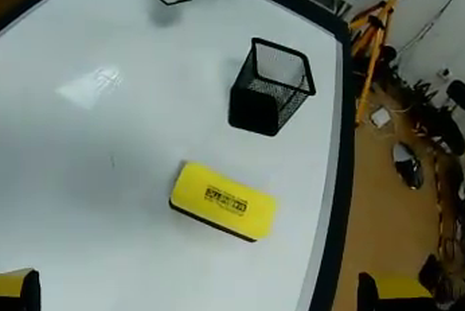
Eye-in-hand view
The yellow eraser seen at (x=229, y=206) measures 5.2 cm across.
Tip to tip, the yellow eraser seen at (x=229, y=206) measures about 11.0 cm.
